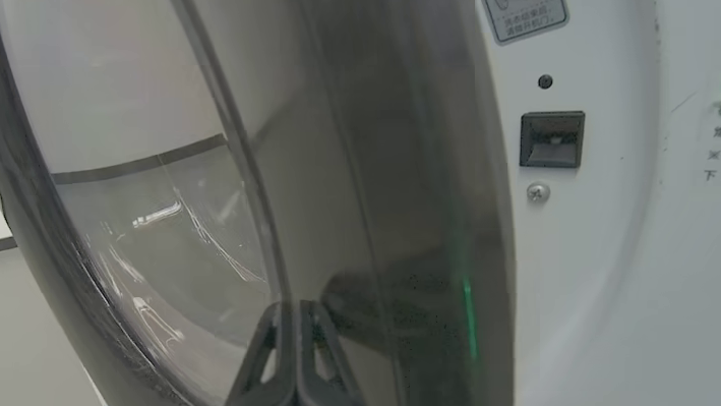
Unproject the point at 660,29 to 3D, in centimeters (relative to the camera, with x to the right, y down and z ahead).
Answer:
(8.4, -4.9, 15.9)

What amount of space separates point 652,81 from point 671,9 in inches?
0.82

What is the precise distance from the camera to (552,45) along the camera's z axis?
18.6 centimetres

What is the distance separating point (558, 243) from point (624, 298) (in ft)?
0.099

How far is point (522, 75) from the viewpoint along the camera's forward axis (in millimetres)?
195

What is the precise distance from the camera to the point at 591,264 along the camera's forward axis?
207mm

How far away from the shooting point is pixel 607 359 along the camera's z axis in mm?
208

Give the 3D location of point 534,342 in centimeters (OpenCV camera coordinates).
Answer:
(7.7, 6.3, 23.6)

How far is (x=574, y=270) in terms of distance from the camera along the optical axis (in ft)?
0.698

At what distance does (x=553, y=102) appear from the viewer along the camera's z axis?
0.635 ft

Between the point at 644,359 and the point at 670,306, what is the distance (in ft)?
0.085

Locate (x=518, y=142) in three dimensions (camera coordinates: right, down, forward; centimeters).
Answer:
(5.9, -2.2, 20.6)

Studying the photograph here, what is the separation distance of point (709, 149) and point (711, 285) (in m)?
0.046

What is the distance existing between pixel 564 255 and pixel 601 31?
85mm

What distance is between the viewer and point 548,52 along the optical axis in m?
0.188

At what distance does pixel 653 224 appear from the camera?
181mm

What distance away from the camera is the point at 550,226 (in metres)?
0.212
